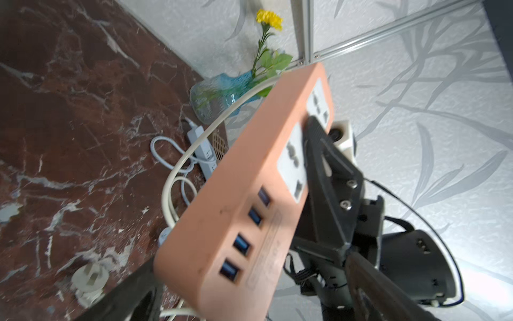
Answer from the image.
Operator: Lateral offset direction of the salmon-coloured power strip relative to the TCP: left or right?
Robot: It's left for the salmon-coloured power strip.
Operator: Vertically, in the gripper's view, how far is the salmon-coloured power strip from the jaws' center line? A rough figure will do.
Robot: Go 3 centimetres up.
